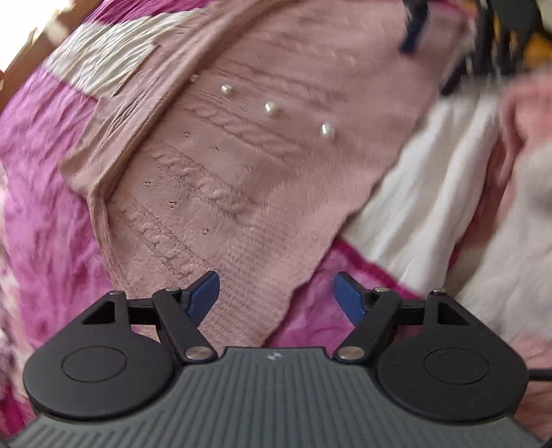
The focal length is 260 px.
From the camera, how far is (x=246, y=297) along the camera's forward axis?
0.179 meters

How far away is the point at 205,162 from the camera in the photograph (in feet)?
0.782

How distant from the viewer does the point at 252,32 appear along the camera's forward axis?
28.5 cm

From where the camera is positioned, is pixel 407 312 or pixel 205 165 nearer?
pixel 407 312

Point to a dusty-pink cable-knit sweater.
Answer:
[241, 172]

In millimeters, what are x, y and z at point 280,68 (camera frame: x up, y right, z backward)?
(163, 5, -252)

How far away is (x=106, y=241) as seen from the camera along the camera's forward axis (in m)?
0.227

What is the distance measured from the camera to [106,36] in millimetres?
588

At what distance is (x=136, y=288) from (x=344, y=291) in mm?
184

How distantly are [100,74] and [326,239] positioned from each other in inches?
25.60

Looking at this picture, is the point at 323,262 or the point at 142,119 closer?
the point at 323,262

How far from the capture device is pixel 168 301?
3.39 inches

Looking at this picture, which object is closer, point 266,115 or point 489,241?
point 489,241

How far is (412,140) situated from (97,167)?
0.368m

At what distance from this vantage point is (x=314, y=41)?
252 millimetres

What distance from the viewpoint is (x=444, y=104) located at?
0.582 feet

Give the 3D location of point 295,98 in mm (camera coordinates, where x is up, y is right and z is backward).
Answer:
(115, 19, -233)

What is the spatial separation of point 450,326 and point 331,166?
0.158 m
